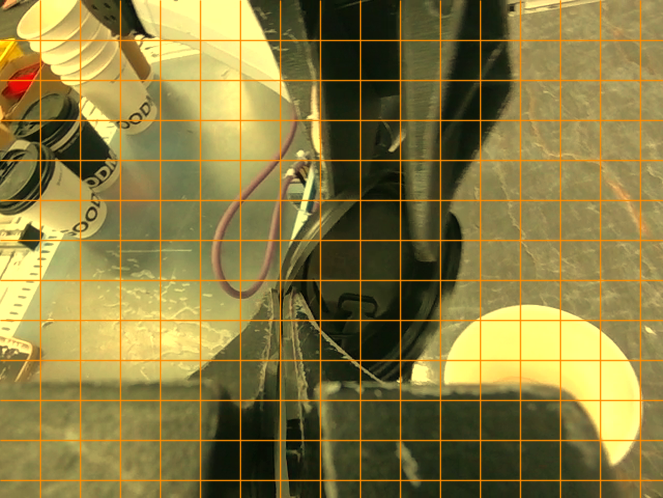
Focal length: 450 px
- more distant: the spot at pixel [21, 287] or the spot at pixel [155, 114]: the spot at pixel [155, 114]
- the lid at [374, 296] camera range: 174 mm
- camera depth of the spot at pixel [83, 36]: 508 mm
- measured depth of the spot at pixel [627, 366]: 233 mm
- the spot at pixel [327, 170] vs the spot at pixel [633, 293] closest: the spot at pixel [327, 170]
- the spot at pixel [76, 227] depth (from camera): 526 mm
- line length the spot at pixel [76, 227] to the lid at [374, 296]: 487 mm
